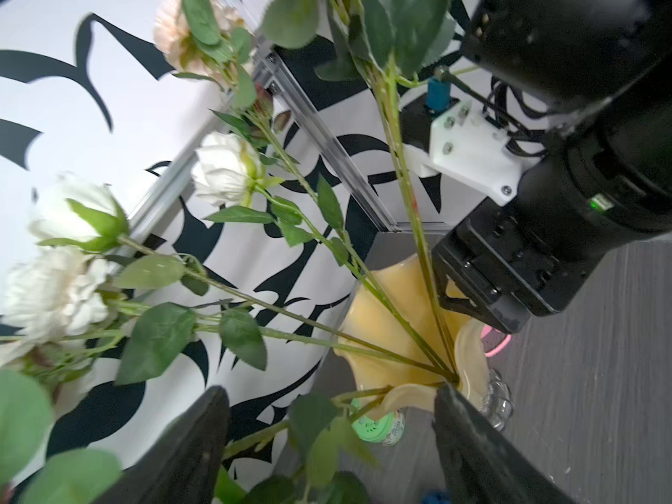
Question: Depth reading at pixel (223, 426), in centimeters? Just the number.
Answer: 9.0

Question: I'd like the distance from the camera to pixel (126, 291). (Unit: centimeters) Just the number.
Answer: 26.5

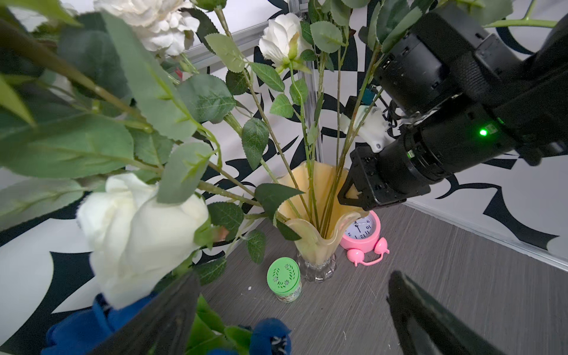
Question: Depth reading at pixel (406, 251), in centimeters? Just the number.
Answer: 44.6

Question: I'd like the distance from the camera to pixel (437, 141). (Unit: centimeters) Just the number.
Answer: 17.2

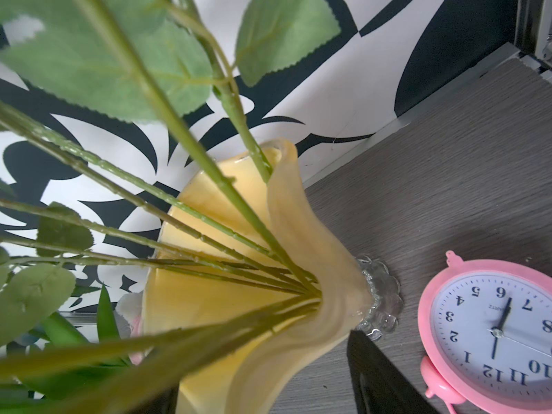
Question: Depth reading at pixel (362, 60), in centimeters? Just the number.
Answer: 27.1

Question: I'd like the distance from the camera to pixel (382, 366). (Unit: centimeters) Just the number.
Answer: 6.9

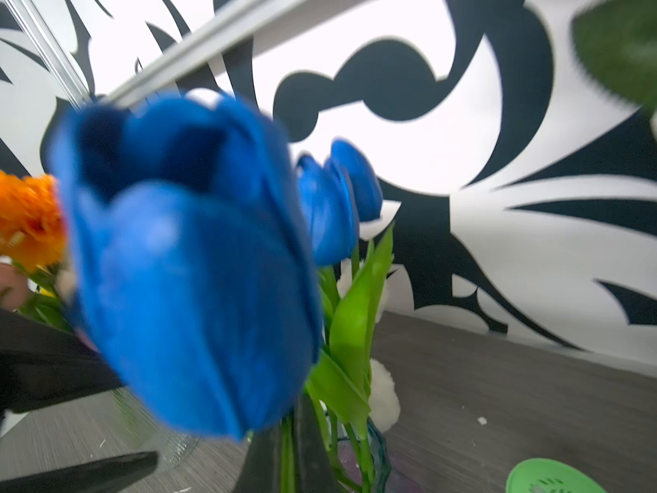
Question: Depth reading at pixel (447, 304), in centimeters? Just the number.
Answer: 41.8

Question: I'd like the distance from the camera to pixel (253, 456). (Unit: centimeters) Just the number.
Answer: 6.4

